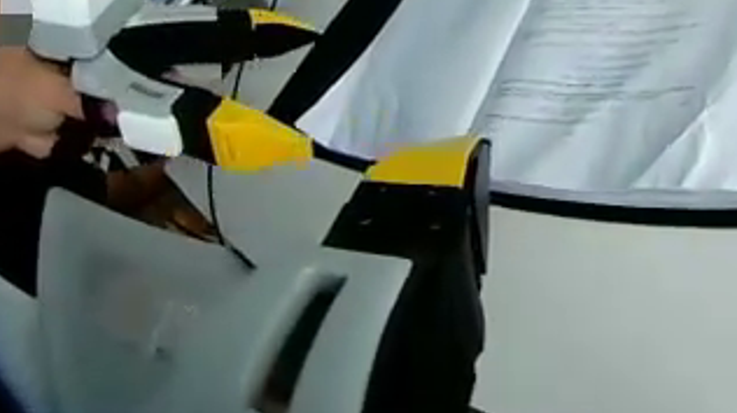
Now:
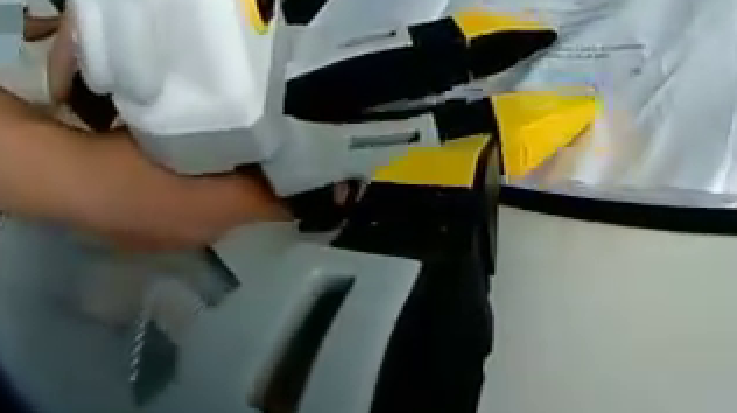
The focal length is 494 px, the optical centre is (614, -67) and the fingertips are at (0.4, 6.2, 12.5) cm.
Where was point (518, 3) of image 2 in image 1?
[571, 51]
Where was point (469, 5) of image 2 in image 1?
[526, 52]
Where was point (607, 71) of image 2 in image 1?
[656, 108]
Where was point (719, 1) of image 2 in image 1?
out of view
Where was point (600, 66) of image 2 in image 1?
[650, 104]
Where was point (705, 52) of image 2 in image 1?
out of view
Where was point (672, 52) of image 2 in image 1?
[711, 93]
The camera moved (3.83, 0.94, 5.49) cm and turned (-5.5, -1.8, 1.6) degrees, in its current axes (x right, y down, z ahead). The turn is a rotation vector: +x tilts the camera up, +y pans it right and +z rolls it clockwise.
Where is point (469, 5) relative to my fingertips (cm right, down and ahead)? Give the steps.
Same point in image 1: (526, 52)
Lens distortion: small
Without the rotation = (526, 52) rotated by (5.5, 1.8, -1.6) degrees = (546, 4)
Parallax in x = 546 − 469 = 77 px
Pixels from centre = 546 − 614 = -68 px
Depth = (focal length × move right − pixels from centre × move ahead) / parallax = (494 × 3.83 − (-68) × 5.49) / 77 = (1892.02 − (-373.32)) / 77 = 2265.34 / 77 = 29.4 cm
Right of the camera ≈ -8.9 cm
Down from the camera ≈ 4.5 cm
Offset = (right, down, depth) − fingertips = (-8.9, 4.5, 29.4) − (0.4, 6.2, 12.5) = (-9.3, -1.7, 16.9) cm
Would closing now pinch that exact spot? no
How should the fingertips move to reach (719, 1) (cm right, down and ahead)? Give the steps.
Same point in image 1: out of view, so can't triangulate
Depth ≈ 21.0 cm
Right of the camera = (x − centre x) × depth / focal length = (719 − 614) × 21.0 / 494 = 4.5 cm
Down from the camera = (y − centre y) × depth / focal length = (1 − (-67)) × 21.0 / 494 = 2.9 cm
Offset = (right, down, depth) − fingertips = (4.5, 2.9, 21.0) − (0.4, 6.2, 12.5) = (4.1, -3.3, 8.5) cm
Would closing now pinch that exact spot? no
